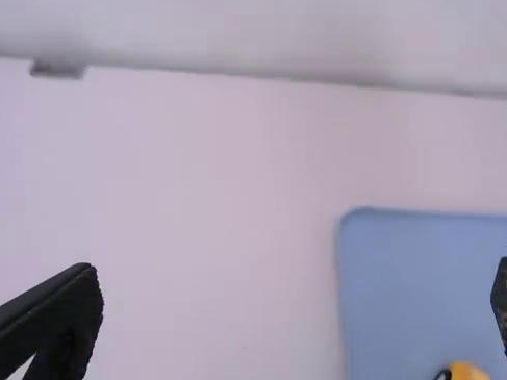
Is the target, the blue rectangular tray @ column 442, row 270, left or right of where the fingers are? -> right
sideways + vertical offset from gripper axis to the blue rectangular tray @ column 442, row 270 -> 15.3 cm right, then 23.4 cm down
